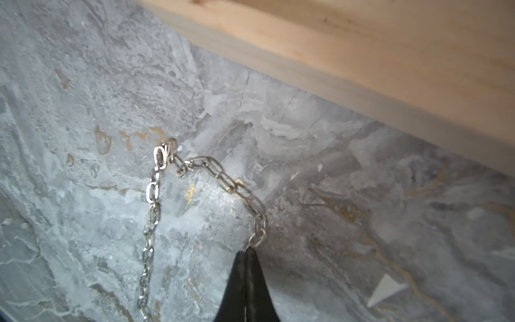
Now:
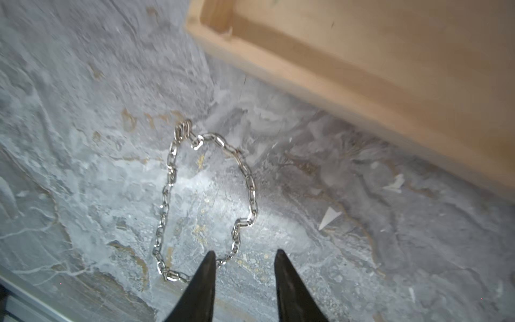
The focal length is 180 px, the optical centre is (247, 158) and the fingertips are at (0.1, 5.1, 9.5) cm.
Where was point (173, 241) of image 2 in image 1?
[161, 293]
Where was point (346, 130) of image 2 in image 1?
[419, 154]
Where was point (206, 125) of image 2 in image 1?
[195, 146]
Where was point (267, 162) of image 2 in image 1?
[283, 200]
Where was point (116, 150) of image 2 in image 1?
[92, 177]
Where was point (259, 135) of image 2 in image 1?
[270, 161]
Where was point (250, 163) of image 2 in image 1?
[260, 200]
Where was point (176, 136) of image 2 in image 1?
[157, 161]
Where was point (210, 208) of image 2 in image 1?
[205, 258]
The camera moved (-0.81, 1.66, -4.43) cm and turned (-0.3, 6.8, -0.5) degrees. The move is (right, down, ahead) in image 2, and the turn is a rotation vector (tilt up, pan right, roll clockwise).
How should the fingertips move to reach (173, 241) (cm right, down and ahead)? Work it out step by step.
Match in image 1: (161, 293)
Lens distortion: small
Without the rotation = (161, 293) rotated by (0.3, -6.8, 0.5) degrees = (132, 300)
Parallax in y = 300 − 241 = 59 px
Pixels from centre = 300 − 158 = 142 px
Depth = (focal length × move down − pixels from centre × move ahead) ÷ parallax = (180 × 1.66 − 142 × (-4.43)) ÷ 59 = (298.8 − (-629.06)) ÷ 59 = 927.86 ÷ 59 = 15.7 cm
Right of the camera ≈ -6.4 cm
Down from the camera ≈ 6.7 cm
From the fingertips = (right, down, depth) − fingertips = (-6.4, 6.7, 15.7) − (0.1, 5.1, 9.5) = (-6.5, 1.6, 6.2) cm
Between the fingers? no
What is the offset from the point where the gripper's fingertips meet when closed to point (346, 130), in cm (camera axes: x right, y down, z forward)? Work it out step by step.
Match in image 1: (419, 154)
Lens distortion: small
Without the rotation = (419, 154) rotated by (0.3, -6.8, 0.5) degrees = (382, 155)
Parallax in x = 382 − 346 = 36 px
Pixels from centre = 382 − 247 = 135 px
Depth = (focal length × move right − pixels from centre × move ahead) ÷ parallax = (180 × (-0.81) − 135 × (-4.43)) ÷ 36 = (-145.8 − (-598.05)) ÷ 36 = 452.25 ÷ 36 = 12.6 cm
Right of the camera ≈ 7.0 cm
Down from the camera ≈ -1.8 cm
From the fingertips = (right, down, depth) − fingertips = (7.0, -1.8, 12.6) − (0.1, 5.1, 9.5) = (6.9, -6.9, 3.1) cm
Between the fingers? no
